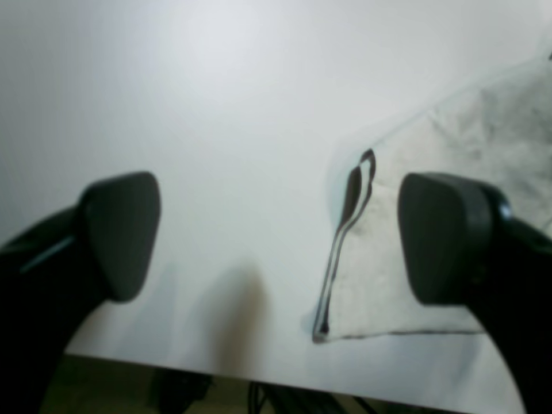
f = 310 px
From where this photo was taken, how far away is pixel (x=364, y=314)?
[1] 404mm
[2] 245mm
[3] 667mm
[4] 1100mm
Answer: [2]
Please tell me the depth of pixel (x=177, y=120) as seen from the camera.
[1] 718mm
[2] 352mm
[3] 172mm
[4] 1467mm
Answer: [3]
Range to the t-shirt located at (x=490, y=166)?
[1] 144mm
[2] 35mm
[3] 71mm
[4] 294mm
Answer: [4]
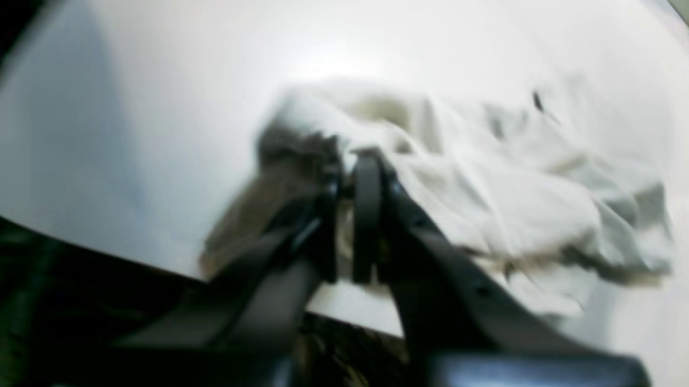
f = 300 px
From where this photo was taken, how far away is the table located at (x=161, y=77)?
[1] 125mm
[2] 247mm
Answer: [2]
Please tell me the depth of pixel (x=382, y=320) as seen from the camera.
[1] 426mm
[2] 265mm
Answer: [2]
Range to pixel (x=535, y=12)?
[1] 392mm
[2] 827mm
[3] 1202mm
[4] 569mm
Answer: [1]
